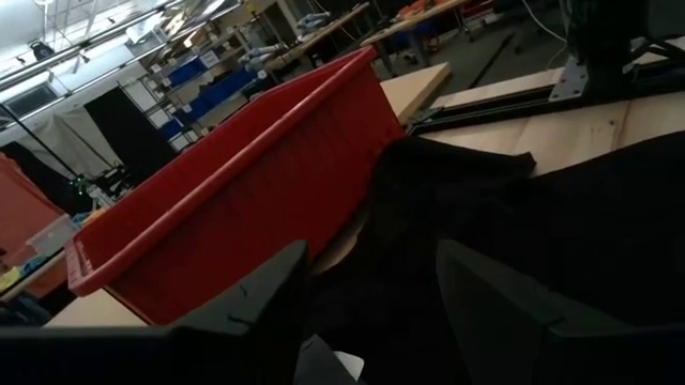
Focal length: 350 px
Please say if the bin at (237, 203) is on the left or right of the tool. left
